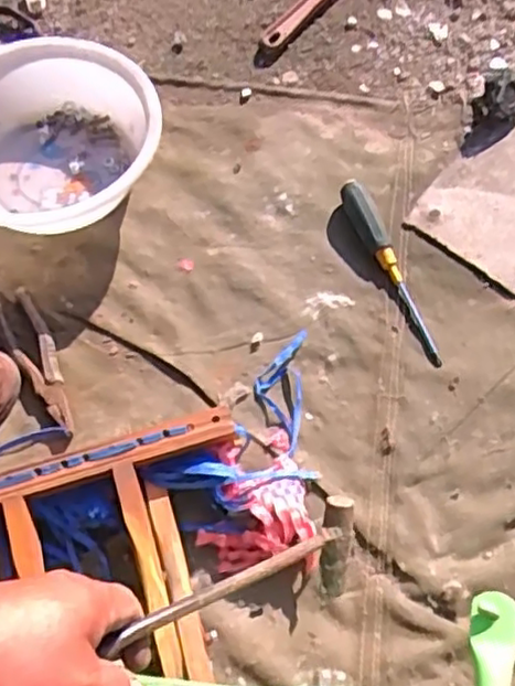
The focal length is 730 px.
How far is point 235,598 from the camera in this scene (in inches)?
26.37

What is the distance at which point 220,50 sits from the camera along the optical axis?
3.110 feet

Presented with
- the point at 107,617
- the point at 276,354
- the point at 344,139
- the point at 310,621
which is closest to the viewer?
the point at 107,617

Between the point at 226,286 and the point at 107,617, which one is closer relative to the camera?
the point at 107,617

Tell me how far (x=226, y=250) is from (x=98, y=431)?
245 mm

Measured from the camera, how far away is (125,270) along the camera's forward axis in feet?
2.677

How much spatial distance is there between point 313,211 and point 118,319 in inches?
9.82

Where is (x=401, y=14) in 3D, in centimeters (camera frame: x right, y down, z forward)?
(18.4, -41.5, 92.3)

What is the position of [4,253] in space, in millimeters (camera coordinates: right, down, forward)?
(-284, -101, 830)

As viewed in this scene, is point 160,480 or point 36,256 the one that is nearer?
point 160,480

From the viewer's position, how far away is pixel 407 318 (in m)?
0.765

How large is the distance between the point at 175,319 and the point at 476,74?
1.543 ft

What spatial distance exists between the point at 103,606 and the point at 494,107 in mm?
692

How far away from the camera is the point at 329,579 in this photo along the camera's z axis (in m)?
0.544

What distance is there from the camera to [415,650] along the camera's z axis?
63.7 cm

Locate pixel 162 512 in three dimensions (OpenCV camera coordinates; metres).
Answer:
(-0.088, 0.158, 0.674)

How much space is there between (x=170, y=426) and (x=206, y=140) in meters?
0.380

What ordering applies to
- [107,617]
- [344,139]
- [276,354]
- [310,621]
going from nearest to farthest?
[107,617], [310,621], [276,354], [344,139]

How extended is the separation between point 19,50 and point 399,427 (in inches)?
24.24

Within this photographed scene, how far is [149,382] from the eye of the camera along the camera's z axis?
0.768m

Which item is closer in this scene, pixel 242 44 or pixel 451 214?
pixel 451 214

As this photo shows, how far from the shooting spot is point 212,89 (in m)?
0.922

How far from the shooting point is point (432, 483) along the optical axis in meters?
0.700
